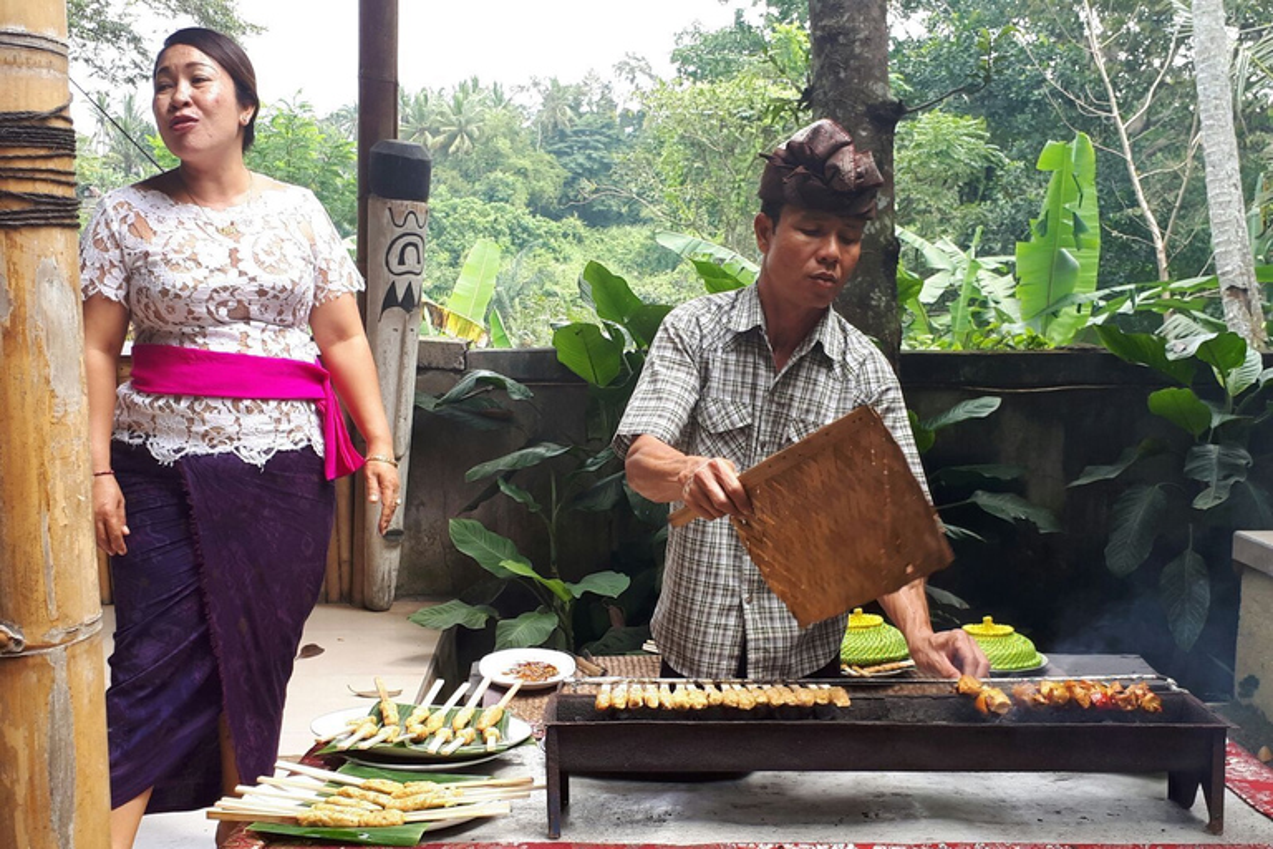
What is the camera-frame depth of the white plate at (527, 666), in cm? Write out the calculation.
Edges: (477, 668), (576, 668)
Actual size across the line of sight ≈ 33.8 cm
Size in pixels = 576 − 477 = 99 px
Focal length ≈ 1140 px
Distance from the camera = focal length × actual size / size in pixels = 1140 × 33.8 / 99 = 389.2 cm
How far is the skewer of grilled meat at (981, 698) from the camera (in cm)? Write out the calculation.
Edges: (955, 684), (1013, 708)
Actual size across the line of sight ≈ 11.9 cm
Size in pixels = √((1013 − 955)² + (708 − 684)²) = 63 px
Distance from the camera = focal length × actual size / size in pixels = 1140 × 11.9 / 63 = 215.3 cm
